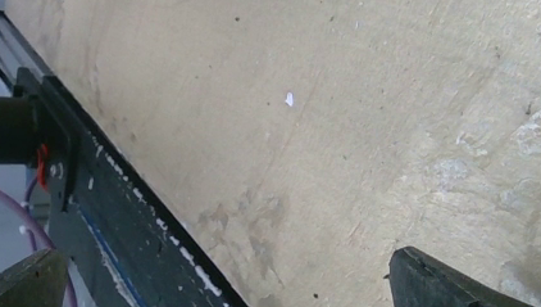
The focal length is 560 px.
### Estimate the camera's range to the point at x=180, y=85.
31 cm.

### Estimate how far from the lens the point at x=324, y=62 is.
21 cm.

### Is the point at x=480, y=180 or the point at x=250, y=166 the nearer one?
The point at x=480, y=180.

### Let me know the depth of the point at x=440, y=121.
17 cm.

### Give me the range from the camera to the point at x=69, y=192.
45 cm.

### If I drew a straight line from the point at x=324, y=62 to the point at x=180, y=85, how long would it be?
12 cm.

### Give the depth of the point at x=313, y=81 relative to the camera.
22 cm.

### Find the distance between the point at x=69, y=192 and the point at x=250, y=166.
25 cm.

